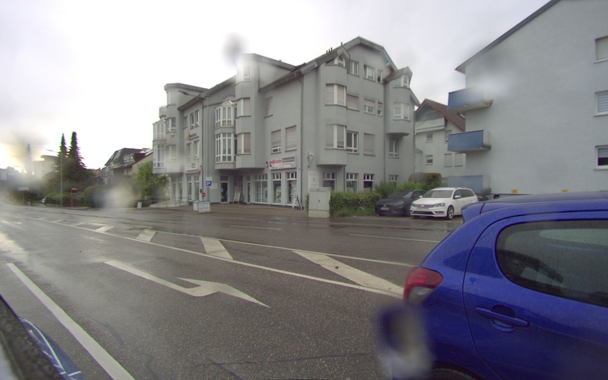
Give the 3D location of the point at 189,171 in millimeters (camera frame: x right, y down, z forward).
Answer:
(-10785, -1669, 31047)

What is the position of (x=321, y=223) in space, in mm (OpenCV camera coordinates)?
(1152, 1718, 16353)

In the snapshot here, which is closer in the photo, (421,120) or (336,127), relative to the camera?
(336,127)

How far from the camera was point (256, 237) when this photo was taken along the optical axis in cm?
1020

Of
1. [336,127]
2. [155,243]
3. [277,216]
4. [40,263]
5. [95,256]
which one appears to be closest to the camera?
[40,263]

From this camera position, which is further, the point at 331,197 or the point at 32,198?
the point at 32,198

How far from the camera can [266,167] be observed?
2575 centimetres

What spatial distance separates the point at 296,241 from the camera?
9379 millimetres

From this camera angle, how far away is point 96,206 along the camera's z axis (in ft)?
128

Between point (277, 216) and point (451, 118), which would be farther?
point (451, 118)

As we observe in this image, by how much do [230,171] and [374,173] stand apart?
1326cm

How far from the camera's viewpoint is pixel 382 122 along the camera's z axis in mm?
27135

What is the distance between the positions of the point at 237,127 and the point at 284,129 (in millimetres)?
4866

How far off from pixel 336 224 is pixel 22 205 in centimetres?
9261

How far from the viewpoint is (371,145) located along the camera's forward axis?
26498 millimetres

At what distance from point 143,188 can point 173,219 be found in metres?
24.5

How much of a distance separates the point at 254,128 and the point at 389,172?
40.0 feet

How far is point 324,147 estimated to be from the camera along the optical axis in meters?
22.2

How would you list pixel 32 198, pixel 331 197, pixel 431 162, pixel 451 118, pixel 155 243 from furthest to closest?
pixel 32 198
pixel 431 162
pixel 451 118
pixel 331 197
pixel 155 243

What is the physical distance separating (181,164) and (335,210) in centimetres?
2163

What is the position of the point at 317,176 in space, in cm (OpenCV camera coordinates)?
(130, -85, 2267)

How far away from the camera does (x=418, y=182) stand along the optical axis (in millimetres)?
25959

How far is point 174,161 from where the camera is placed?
108 feet
